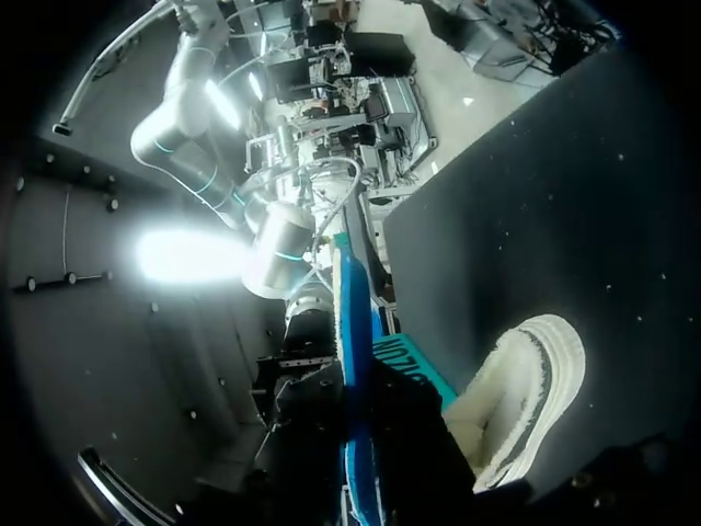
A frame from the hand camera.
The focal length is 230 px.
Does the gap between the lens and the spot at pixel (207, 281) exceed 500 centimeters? Nope.
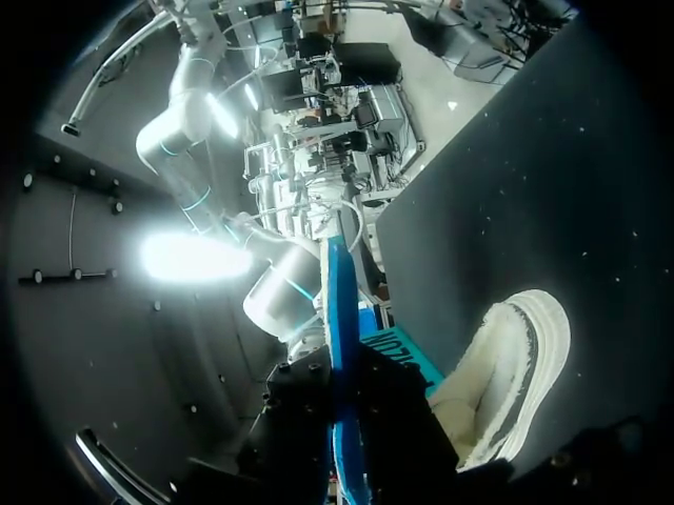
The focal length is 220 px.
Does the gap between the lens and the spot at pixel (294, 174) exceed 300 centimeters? Nope.
